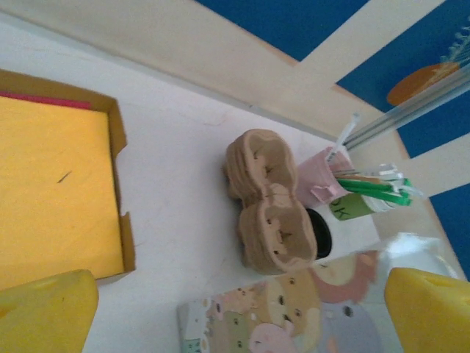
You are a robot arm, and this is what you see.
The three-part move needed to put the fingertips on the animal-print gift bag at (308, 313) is 48 mm right, 99 mm down and 68 mm forward.
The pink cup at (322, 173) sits 426 mm from the gripper's fingertips.
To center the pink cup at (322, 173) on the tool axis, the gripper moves 143 mm right and 137 mm down.
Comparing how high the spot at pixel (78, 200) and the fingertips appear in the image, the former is higher.
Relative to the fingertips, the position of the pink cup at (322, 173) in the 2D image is higher.
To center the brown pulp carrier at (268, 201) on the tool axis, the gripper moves 43 mm right and 141 mm down.
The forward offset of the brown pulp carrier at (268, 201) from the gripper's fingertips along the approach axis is 289 mm.
